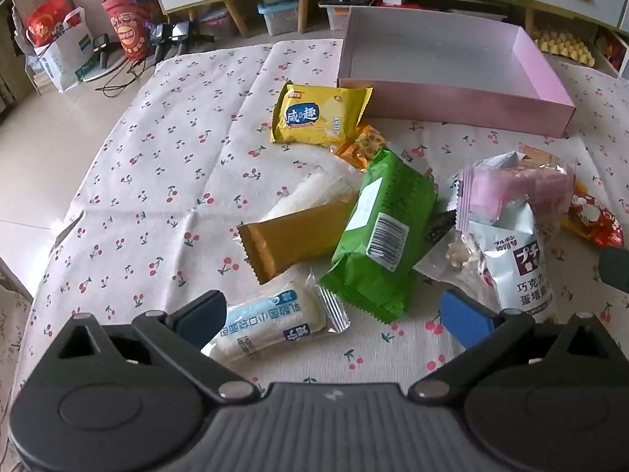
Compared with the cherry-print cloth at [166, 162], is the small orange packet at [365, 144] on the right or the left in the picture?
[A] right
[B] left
A
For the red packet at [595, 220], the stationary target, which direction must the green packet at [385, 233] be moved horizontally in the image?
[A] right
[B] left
A
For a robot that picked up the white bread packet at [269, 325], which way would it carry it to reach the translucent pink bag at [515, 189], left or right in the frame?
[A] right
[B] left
A
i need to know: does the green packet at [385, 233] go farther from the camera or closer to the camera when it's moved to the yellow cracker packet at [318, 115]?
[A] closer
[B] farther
B
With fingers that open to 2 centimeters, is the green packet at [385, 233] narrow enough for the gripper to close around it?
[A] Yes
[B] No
B
